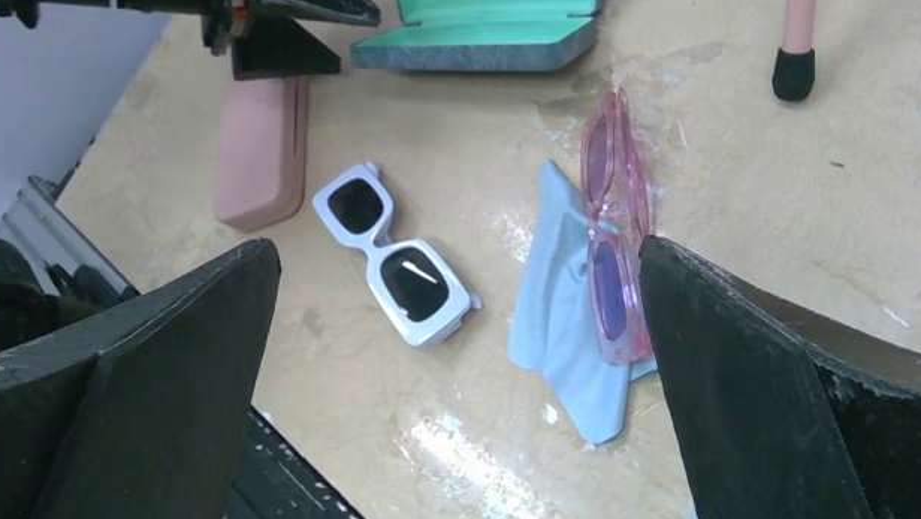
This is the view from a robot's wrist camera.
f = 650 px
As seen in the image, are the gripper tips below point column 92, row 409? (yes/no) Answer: no
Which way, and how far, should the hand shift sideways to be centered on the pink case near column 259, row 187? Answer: 14.6 centimetres left
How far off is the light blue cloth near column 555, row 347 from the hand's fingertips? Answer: about 22.3 centimetres
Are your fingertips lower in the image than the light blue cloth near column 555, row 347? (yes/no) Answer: no
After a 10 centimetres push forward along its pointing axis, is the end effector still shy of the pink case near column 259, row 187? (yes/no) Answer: yes
